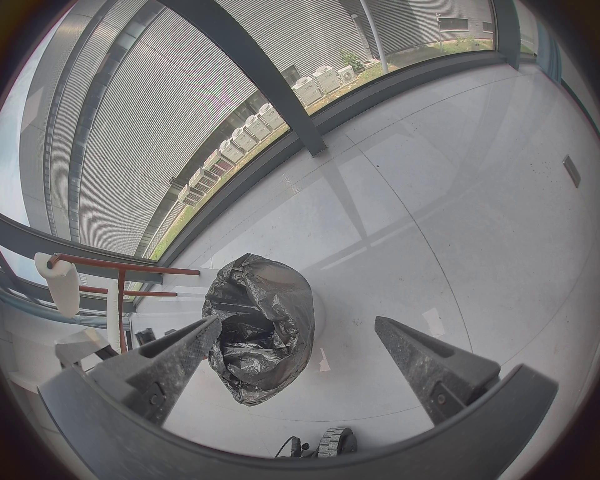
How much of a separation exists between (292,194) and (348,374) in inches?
23.24

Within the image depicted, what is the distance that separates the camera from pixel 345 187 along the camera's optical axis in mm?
475

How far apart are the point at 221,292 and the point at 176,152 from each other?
0.601 metres

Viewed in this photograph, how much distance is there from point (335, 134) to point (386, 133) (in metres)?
0.190

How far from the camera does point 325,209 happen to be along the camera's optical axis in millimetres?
493

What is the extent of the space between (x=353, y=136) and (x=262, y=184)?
0.411 m

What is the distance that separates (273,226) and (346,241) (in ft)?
0.882

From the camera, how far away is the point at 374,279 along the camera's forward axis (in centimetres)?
38.3

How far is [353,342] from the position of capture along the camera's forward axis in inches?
14.55

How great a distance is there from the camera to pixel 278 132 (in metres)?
0.595

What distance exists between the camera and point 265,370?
0.641 ft

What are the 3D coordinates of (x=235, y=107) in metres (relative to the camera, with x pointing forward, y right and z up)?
(0.449, -0.225, 0.470)

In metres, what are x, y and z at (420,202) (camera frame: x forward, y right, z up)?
(0.358, 0.316, 0.100)

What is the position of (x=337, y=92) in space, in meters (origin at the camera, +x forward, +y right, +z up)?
(0.489, 0.147, 0.577)

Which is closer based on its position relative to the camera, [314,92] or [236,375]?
[236,375]

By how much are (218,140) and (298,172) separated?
1.146 ft

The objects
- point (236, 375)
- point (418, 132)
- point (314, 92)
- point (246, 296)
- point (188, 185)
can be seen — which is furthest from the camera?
point (188, 185)

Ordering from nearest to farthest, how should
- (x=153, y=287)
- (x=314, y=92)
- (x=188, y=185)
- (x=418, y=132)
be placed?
(x=418, y=132) < (x=314, y=92) < (x=188, y=185) < (x=153, y=287)

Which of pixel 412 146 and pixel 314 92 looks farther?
pixel 314 92

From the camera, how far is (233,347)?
24.2cm

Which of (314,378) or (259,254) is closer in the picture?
(314,378)

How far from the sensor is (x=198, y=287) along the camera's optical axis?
2.486ft

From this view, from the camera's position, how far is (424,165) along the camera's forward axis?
364mm
